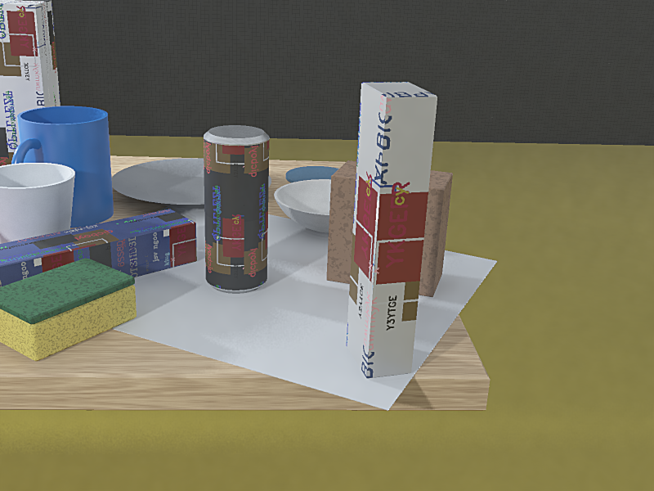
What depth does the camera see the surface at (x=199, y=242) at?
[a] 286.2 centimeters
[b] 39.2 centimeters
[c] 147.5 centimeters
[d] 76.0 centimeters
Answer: d
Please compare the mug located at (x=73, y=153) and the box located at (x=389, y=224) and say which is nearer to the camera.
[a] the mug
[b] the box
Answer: b
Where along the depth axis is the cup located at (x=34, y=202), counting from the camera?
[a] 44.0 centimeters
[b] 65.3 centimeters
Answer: b
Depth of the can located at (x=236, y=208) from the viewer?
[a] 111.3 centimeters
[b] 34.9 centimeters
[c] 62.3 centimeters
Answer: c
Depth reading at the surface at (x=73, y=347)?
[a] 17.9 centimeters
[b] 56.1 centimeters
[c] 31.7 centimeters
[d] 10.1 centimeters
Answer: b
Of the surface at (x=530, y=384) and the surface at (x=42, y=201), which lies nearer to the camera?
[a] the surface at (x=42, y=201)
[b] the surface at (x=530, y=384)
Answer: a
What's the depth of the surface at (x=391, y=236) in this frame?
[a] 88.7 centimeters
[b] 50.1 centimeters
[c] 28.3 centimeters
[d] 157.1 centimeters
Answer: b
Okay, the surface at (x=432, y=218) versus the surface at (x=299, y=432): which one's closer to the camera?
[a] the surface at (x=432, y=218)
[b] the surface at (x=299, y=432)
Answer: a
